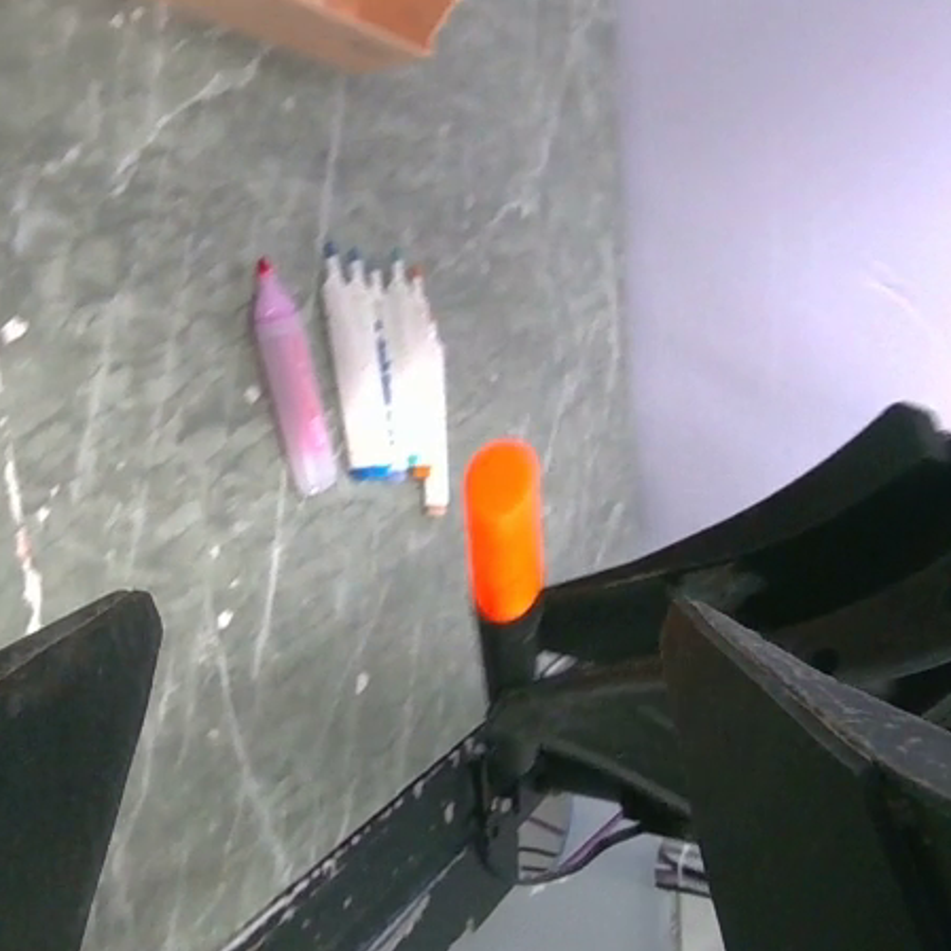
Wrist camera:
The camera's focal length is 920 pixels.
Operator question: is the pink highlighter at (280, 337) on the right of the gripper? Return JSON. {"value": false}
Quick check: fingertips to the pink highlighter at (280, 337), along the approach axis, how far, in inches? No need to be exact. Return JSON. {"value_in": 8}
